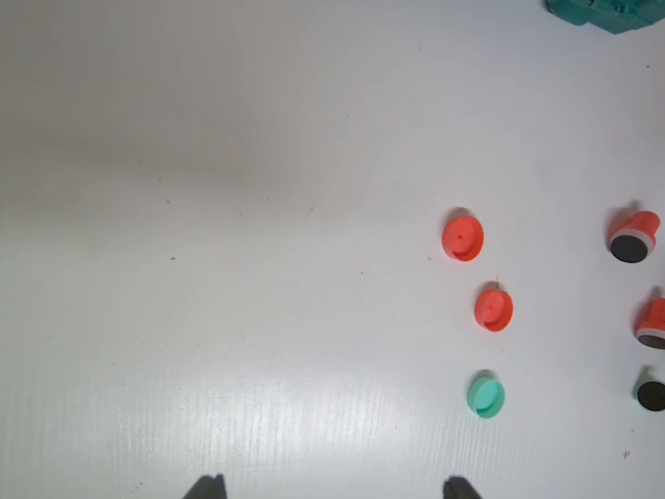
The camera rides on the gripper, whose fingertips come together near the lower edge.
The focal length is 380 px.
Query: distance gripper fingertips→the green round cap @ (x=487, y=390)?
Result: around 200 mm
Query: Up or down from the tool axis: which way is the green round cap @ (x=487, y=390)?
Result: down
